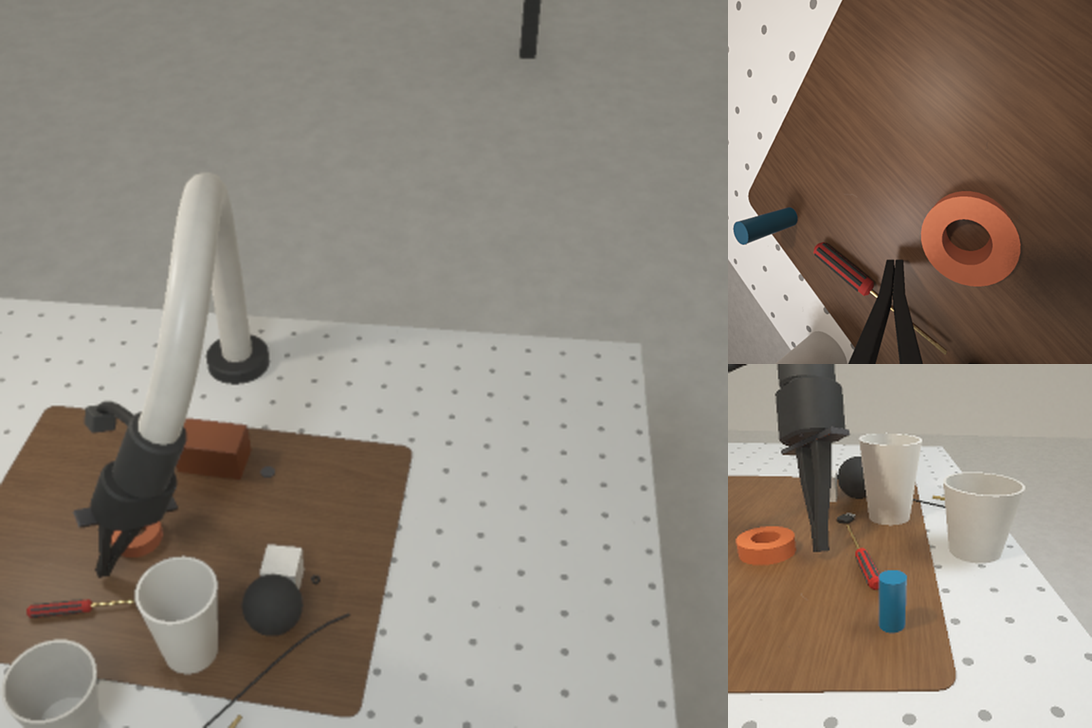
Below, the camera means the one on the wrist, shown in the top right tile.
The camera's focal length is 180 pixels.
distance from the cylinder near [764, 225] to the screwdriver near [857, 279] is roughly 10 cm
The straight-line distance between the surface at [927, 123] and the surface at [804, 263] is 21 cm.
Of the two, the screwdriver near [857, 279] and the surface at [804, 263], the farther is the surface at [804, 263].
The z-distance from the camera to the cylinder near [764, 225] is 17 cm.
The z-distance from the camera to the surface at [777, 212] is 19 cm.
